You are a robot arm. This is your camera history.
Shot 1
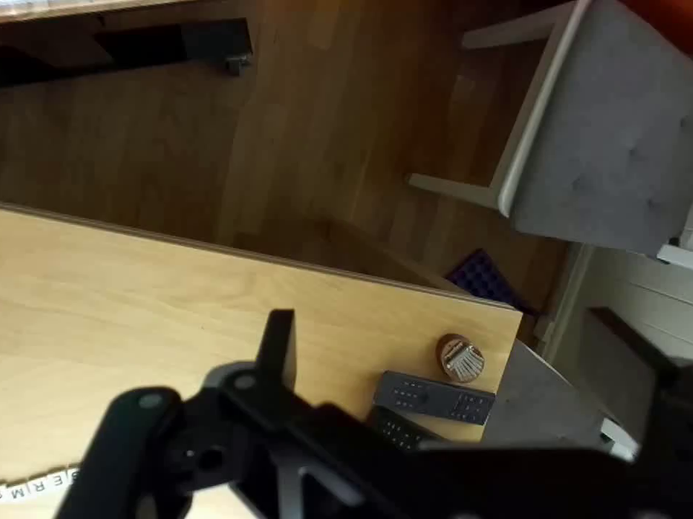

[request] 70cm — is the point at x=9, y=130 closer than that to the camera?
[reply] No.
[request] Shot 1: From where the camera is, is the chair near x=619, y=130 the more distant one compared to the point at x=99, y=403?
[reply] Yes.
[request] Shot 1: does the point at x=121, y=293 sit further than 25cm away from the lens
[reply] Yes.
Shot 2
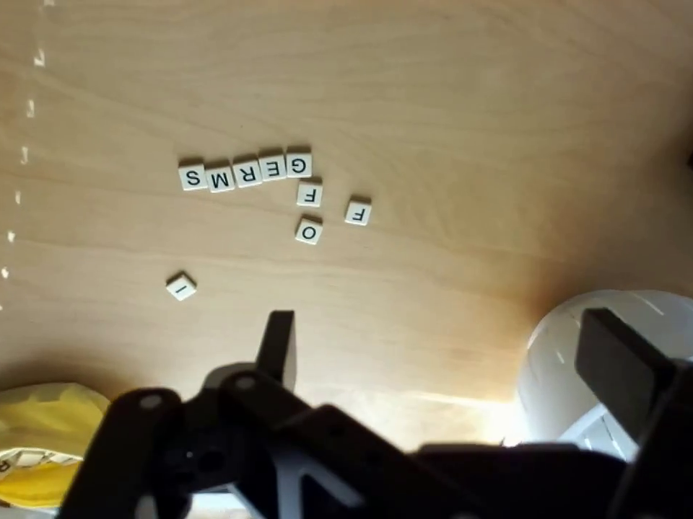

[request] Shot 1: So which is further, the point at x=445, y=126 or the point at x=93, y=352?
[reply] The point at x=445, y=126.
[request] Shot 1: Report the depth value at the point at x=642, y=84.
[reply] About 99.2cm.
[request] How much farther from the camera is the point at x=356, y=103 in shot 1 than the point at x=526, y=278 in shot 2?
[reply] 86.5cm.
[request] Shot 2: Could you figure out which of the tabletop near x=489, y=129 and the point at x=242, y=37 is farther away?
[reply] The tabletop near x=489, y=129.
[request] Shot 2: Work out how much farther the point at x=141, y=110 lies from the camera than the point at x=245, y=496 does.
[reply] About 25.1cm.
